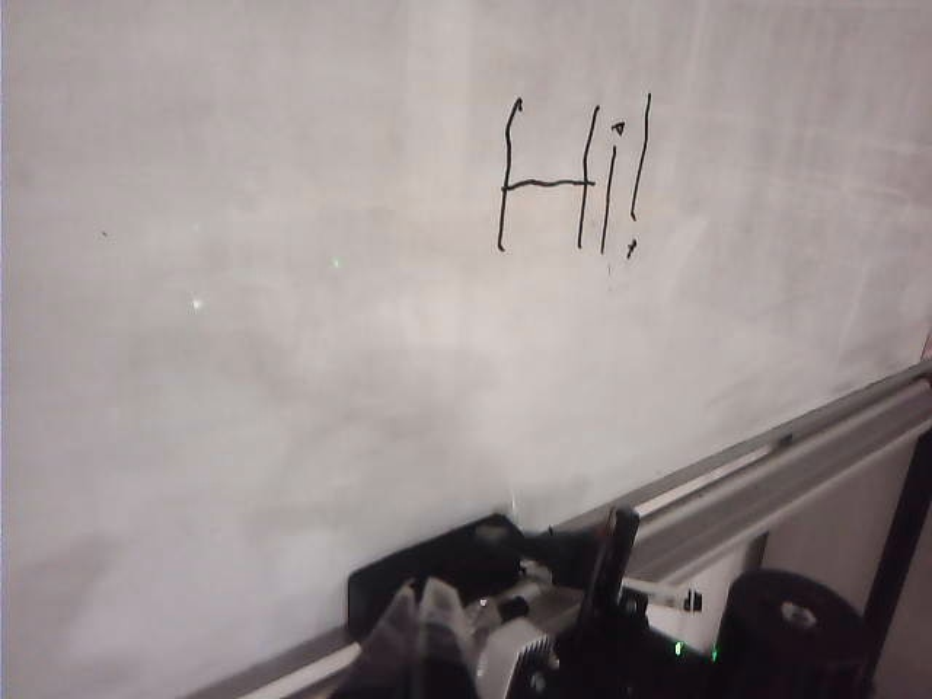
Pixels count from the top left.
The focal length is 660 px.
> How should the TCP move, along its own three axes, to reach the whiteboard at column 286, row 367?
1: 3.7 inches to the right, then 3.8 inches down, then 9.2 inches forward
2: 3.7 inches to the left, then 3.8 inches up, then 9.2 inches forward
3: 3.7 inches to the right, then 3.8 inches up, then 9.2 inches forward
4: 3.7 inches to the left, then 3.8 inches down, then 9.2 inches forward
4
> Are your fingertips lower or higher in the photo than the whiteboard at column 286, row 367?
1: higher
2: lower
2
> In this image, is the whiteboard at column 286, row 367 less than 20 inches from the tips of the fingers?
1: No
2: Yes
2
